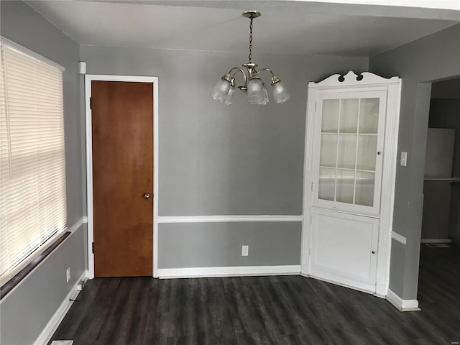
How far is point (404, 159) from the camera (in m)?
3.365
